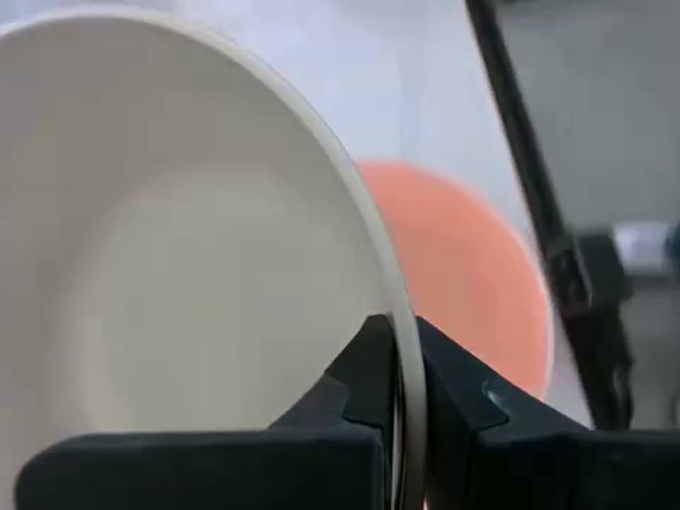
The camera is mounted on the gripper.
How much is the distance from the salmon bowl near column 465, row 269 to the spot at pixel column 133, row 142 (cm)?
20.0 cm.

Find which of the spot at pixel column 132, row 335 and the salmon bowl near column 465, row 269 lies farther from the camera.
The salmon bowl near column 465, row 269.

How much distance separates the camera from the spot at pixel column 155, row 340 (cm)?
15.2 cm.

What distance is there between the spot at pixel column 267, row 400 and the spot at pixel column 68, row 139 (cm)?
9.7 cm.

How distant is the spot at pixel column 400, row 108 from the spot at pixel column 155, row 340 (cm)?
27.6 cm.

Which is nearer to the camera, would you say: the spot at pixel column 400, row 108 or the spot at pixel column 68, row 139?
The spot at pixel column 68, row 139.

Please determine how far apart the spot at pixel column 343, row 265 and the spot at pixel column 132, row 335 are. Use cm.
7.9 cm.

